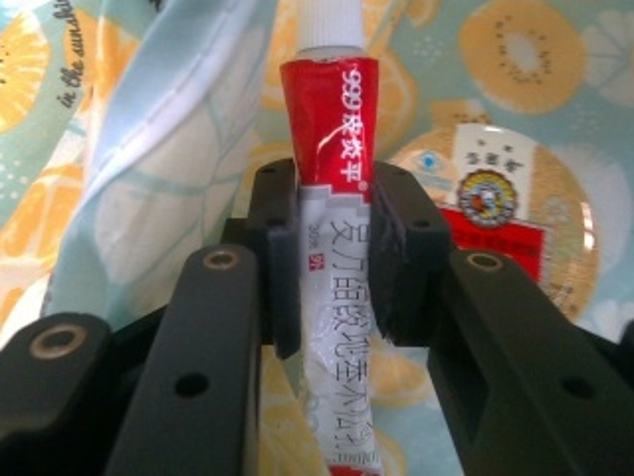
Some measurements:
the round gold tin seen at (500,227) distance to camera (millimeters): 127
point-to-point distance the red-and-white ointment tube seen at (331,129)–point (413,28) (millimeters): 108
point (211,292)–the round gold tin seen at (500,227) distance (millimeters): 95
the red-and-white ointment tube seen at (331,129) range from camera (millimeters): 80
